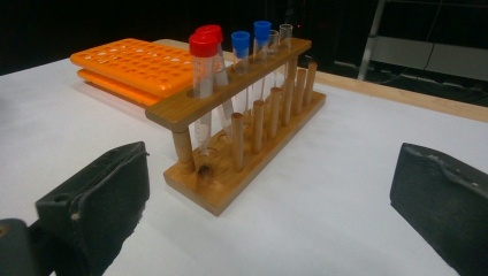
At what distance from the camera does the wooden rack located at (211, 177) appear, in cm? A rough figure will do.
Its depth is about 23 centimeters.
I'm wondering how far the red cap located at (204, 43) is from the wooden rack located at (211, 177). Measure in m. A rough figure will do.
About 0.12 meters apart.
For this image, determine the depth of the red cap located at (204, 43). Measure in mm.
189 millimeters.
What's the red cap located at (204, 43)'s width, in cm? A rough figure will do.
About 2 centimeters.
